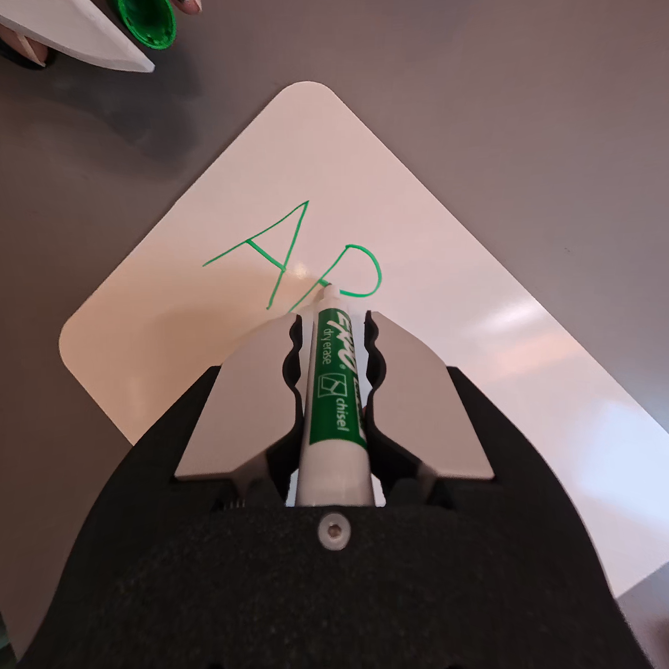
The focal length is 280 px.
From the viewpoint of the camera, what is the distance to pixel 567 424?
149 millimetres

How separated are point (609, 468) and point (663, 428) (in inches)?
1.31

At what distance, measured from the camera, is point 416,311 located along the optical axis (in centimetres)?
15.6

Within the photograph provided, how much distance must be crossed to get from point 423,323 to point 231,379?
0.108m

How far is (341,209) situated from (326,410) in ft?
0.406

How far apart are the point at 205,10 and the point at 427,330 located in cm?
22.8

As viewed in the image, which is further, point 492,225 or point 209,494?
point 492,225

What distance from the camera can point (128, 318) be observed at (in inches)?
6.87

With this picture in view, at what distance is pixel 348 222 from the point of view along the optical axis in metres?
0.159

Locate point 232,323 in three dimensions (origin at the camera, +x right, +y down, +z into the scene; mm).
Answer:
(-61, -6, 168)

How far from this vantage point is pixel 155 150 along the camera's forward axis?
0.171 m

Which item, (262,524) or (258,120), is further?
(258,120)

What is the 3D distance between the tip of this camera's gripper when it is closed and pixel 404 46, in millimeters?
155

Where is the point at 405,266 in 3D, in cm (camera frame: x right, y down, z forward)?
(3.9, -3.8, 15.6)

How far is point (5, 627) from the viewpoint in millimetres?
199

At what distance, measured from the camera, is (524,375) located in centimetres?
15.1

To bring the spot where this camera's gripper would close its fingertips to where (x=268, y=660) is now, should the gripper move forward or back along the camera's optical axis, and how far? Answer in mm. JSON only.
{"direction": "back", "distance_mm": 107}

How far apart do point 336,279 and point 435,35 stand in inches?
5.56

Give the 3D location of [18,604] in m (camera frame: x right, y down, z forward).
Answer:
(-0.212, 0.181, 0.188)

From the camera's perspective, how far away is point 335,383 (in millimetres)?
85

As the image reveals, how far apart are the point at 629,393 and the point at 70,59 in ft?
1.240

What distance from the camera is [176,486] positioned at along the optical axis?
0.060m

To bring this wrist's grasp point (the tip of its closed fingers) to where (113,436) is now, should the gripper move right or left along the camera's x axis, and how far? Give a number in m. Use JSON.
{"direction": "left", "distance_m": 0.140}

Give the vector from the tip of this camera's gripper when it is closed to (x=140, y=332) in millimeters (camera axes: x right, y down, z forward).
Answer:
(-120, 7, 30)

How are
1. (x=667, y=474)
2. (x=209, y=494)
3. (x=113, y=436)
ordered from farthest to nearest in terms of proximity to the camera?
(x=113, y=436)
(x=667, y=474)
(x=209, y=494)

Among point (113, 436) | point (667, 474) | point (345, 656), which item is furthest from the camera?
point (113, 436)

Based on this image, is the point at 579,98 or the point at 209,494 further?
the point at 579,98
